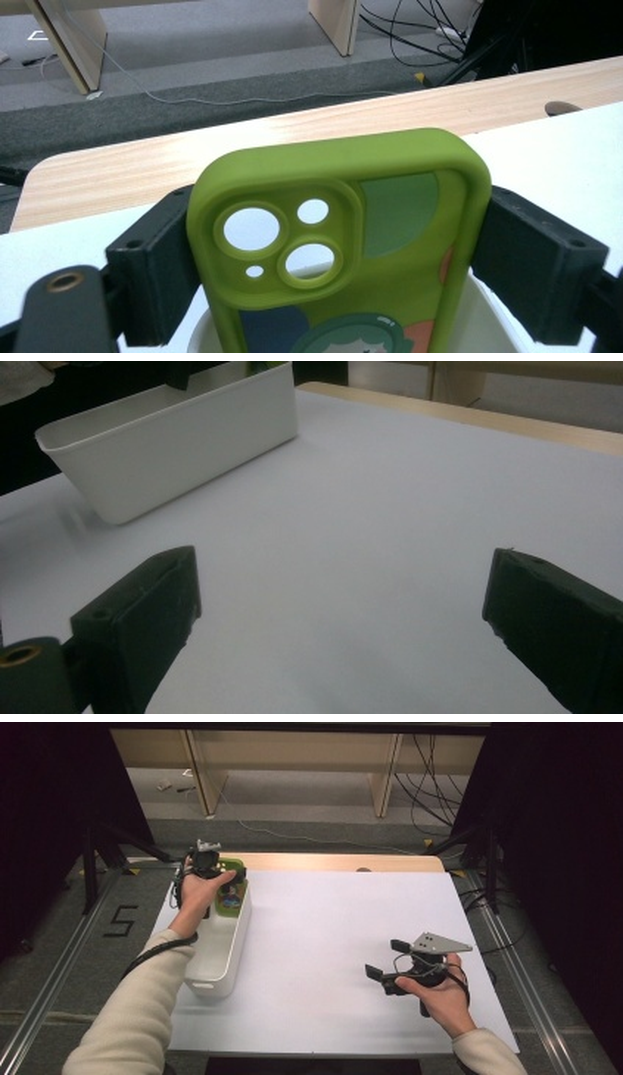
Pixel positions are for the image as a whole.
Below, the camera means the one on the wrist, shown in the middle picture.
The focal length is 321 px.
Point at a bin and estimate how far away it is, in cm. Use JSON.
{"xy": [169, 442], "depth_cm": 32.6}
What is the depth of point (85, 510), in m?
0.38
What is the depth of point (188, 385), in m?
0.42
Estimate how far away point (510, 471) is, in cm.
31.3
